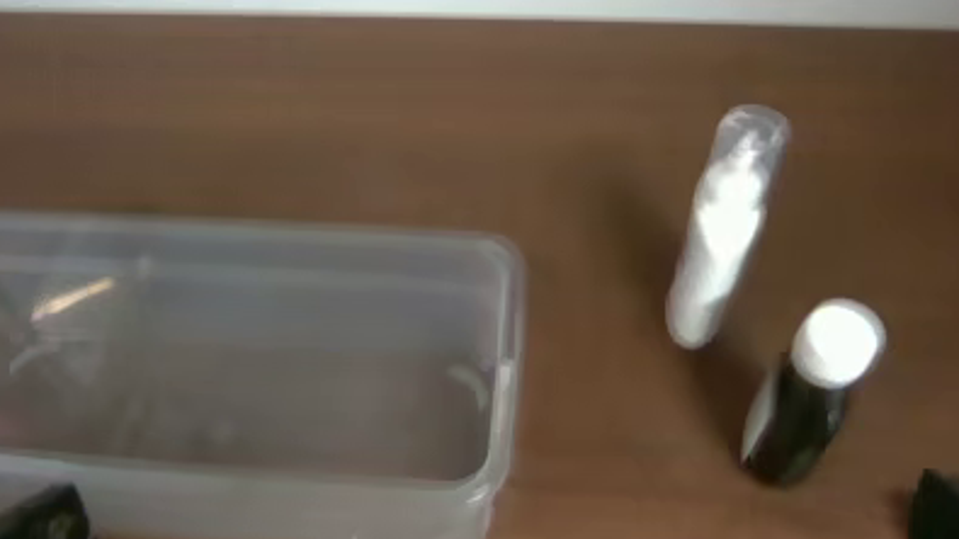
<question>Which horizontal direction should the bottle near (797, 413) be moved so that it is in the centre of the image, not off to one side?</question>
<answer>Left</answer>
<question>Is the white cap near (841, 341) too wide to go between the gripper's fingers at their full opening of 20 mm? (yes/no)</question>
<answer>Yes</answer>
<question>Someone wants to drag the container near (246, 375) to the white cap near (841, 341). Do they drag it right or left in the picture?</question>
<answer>Right</answer>
